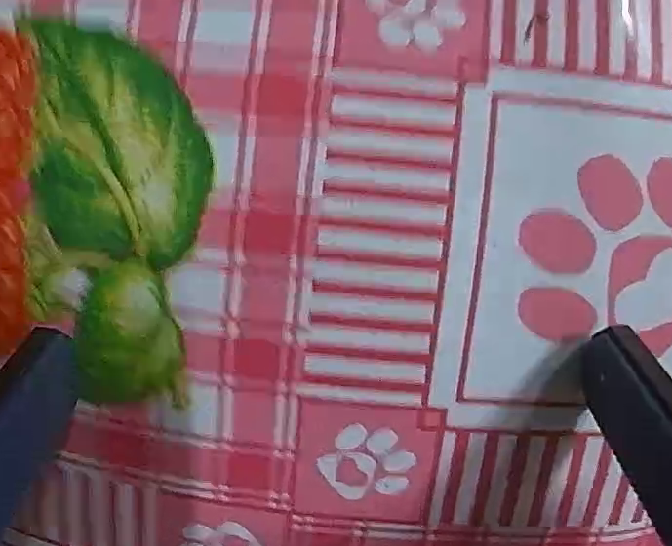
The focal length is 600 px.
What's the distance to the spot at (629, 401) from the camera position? Estimated at 9.5 cm.
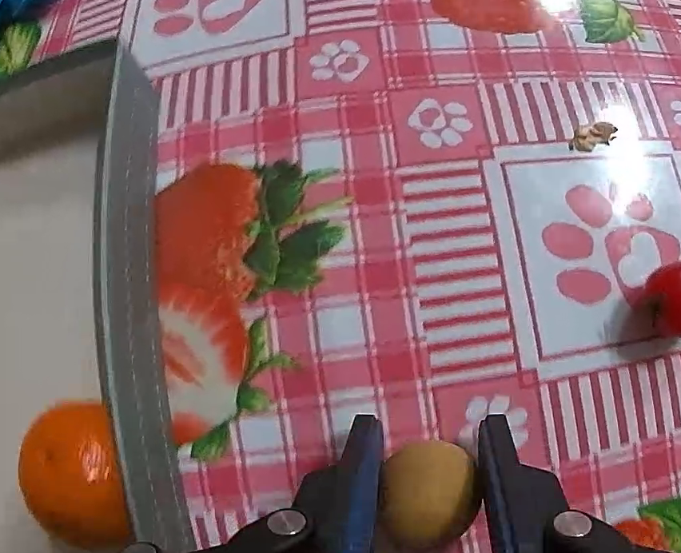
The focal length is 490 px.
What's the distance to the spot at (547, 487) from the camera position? Estimated at 8.3 cm.
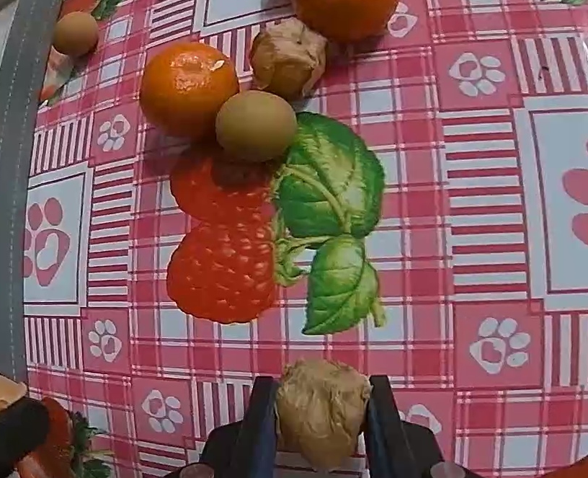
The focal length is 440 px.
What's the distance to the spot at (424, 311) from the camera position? Estimated at 13.9 cm.
